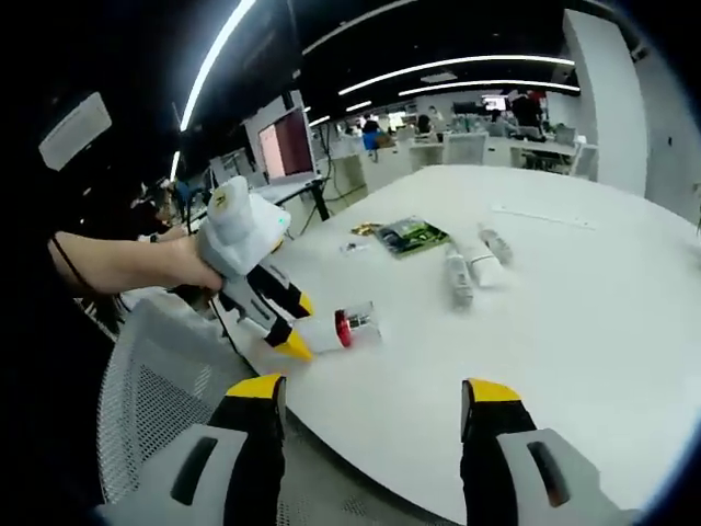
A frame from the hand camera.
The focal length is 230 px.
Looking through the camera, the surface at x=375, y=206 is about 0.71 m away.
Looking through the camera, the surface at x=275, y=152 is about 0.73 m away.
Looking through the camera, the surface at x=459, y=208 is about 0.55 m away.
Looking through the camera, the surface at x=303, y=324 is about 0.26 m away.
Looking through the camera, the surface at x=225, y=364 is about 0.26 m away.
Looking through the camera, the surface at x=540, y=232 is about 0.37 m away.
